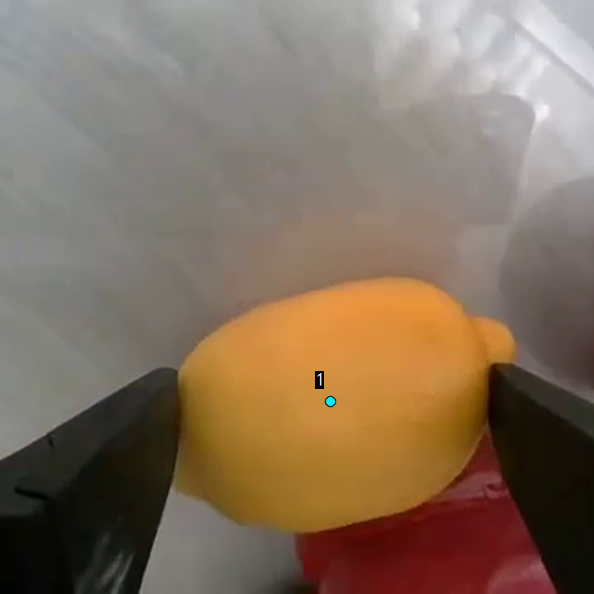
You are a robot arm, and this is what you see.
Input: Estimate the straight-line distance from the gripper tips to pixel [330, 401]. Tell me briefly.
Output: roughly 1.1 cm
